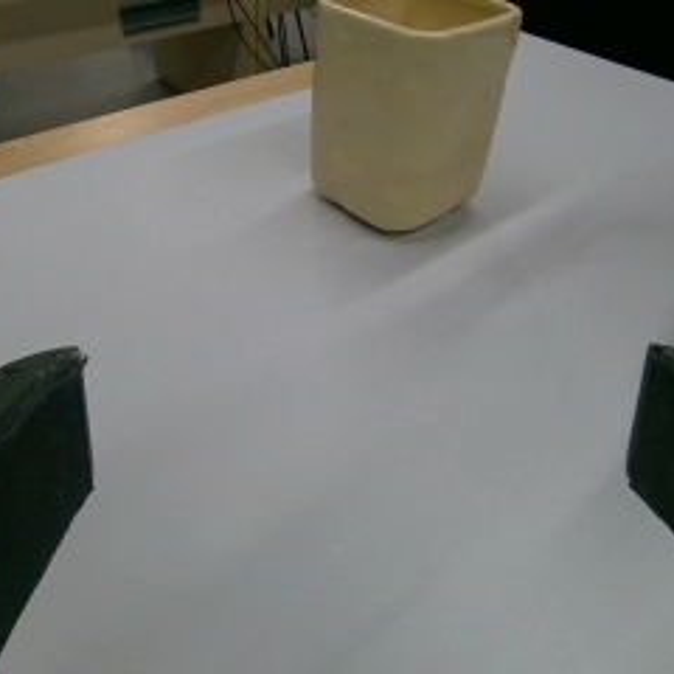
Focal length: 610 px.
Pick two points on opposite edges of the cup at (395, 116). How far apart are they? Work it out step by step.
Actual size ≈ 9.9 cm
Edges: (313, 116), (498, 116)
Size in pixels = 498 − 313 = 185 px
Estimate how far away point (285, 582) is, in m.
0.198
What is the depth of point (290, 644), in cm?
18.4
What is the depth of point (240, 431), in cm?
24.4
